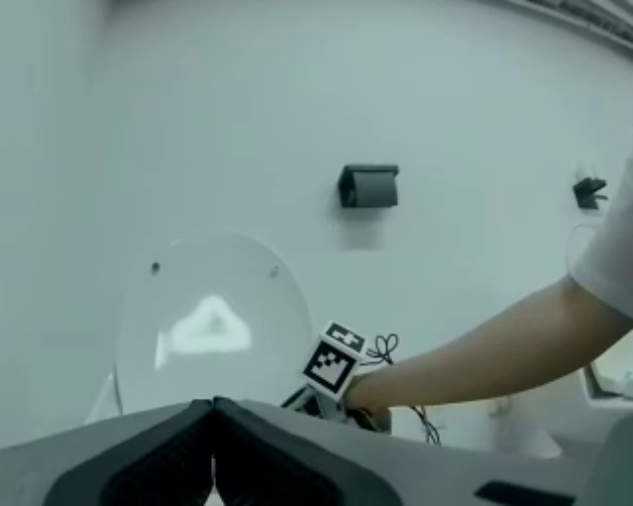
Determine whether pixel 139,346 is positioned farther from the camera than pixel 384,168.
no
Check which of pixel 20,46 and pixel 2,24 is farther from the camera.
pixel 20,46
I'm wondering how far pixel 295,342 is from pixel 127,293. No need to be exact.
34 centimetres
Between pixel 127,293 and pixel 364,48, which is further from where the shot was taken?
pixel 364,48
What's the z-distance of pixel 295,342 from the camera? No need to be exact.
58 centimetres
